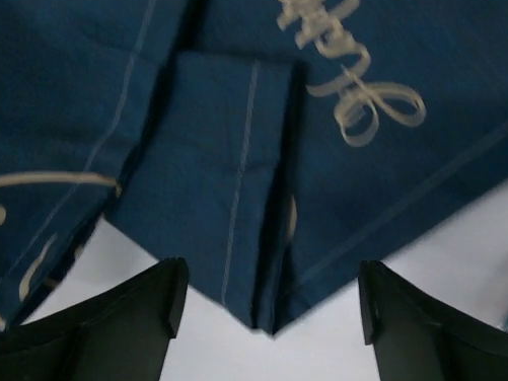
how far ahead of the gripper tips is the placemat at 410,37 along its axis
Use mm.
It's 79 mm.
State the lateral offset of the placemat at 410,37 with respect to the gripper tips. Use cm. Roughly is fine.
6 cm right or so.
